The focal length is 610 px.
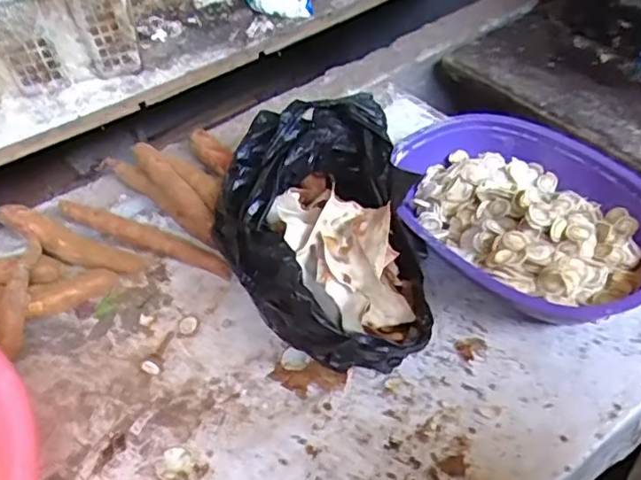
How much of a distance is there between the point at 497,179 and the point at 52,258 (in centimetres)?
51.8

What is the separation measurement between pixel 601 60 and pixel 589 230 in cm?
38.2

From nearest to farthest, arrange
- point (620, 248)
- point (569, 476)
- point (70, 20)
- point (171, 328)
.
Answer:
point (569, 476) < point (620, 248) < point (171, 328) < point (70, 20)

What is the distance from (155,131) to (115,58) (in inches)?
32.62

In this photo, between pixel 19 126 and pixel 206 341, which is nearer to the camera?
pixel 206 341

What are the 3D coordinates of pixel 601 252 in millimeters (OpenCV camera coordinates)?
(263, 12, 575)

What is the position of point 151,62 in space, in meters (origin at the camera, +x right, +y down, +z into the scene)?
(-0.268, -0.281, 0.951)

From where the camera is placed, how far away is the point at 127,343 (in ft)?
2.08

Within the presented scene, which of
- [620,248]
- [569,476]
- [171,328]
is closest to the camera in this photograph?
[569,476]

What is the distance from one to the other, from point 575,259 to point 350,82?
0.47 metres

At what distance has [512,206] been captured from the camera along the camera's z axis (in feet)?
2.02

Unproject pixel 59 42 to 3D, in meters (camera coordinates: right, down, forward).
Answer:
(-0.378, -0.286, 0.869)

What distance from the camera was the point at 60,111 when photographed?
2.870 feet

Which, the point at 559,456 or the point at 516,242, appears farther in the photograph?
the point at 516,242

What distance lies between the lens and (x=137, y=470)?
0.54 metres

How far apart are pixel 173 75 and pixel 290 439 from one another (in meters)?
0.62

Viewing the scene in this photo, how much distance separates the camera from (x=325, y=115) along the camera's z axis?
0.69 m

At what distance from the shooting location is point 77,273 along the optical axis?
70.6 cm

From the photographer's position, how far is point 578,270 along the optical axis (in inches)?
21.95

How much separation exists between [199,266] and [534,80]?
1.691 feet

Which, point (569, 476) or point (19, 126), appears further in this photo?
point (19, 126)

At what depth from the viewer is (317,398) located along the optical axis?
56.3cm

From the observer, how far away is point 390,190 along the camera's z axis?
635mm
